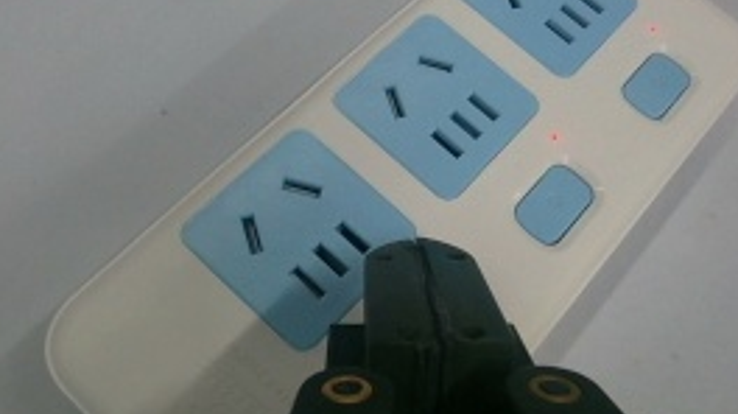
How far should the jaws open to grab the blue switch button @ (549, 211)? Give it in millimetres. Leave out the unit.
11
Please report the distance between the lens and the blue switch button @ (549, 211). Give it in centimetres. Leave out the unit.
12.7
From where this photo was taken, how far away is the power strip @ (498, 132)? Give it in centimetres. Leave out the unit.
13.1
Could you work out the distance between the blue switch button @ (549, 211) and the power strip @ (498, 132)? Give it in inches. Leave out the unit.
0.8
